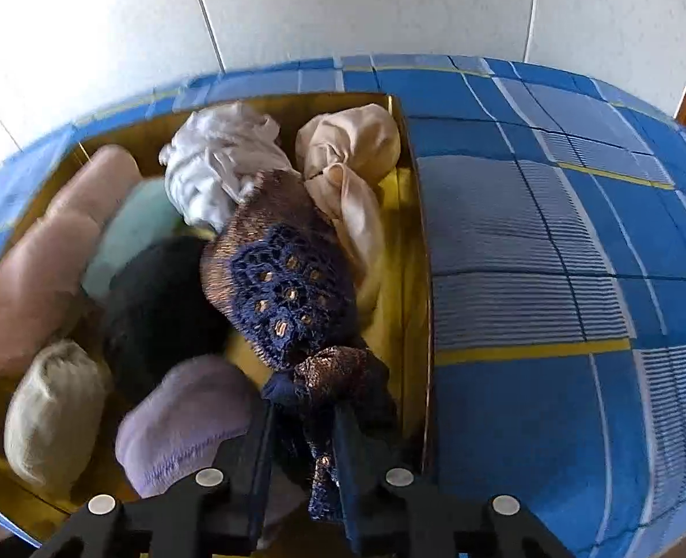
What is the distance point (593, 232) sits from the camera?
189mm

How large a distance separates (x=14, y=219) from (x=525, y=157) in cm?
46.6

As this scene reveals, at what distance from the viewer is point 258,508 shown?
0.216 feet

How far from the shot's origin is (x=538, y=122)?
259 millimetres

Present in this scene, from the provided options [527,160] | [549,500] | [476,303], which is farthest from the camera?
[527,160]

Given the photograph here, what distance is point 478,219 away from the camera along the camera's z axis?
19.4cm

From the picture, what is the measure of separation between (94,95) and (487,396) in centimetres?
60.3

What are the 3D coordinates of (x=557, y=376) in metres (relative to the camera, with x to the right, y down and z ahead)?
(0.104, 0.043, 0.142)

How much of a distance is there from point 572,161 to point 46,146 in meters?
0.562

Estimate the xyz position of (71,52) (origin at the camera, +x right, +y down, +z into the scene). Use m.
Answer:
(-0.373, -0.348, 0.321)

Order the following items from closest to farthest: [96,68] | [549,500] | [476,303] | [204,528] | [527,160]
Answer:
[204,528] → [549,500] → [476,303] → [527,160] → [96,68]

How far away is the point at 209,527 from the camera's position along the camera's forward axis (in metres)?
0.056

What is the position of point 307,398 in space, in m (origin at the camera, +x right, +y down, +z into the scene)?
(-0.010, 0.035, 0.100)

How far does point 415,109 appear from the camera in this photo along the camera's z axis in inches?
10.57

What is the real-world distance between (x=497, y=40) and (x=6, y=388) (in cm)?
61.4

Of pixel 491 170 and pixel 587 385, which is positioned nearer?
pixel 587 385

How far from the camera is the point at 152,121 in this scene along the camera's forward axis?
0.219 metres

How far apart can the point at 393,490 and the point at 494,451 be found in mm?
84

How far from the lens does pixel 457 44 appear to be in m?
0.377

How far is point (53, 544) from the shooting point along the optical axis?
0.124 ft

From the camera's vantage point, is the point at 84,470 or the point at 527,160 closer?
the point at 84,470

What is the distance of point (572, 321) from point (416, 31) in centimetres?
40.4

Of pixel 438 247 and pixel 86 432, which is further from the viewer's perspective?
pixel 438 247
